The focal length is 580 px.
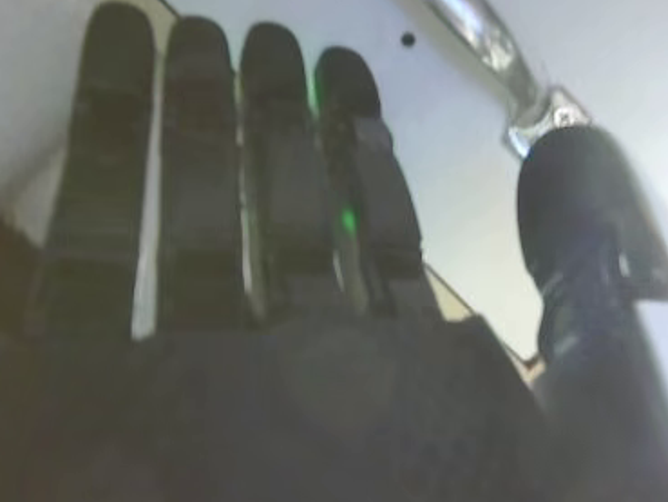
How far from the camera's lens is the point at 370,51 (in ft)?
0.674

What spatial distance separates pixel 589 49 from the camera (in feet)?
0.648

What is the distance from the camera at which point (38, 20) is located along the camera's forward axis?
0.946ft

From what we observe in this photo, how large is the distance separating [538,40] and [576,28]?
0.015 meters

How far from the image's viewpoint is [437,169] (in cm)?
20.9

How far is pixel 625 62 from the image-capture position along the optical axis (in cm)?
19.7

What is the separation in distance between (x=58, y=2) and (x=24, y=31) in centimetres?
2.1

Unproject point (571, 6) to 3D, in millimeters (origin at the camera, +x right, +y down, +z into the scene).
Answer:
(85, -88, 196)

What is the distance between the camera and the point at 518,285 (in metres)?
0.214

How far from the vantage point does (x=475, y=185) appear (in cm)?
20.8

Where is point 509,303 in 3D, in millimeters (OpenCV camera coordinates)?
(67, 20, 215)

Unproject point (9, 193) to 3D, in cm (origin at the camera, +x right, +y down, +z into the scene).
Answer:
(-21.3, -3.8, 40.8)

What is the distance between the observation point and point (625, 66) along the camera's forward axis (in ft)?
0.647

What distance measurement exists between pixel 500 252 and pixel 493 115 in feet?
0.167

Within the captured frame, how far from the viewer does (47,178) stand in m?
0.423
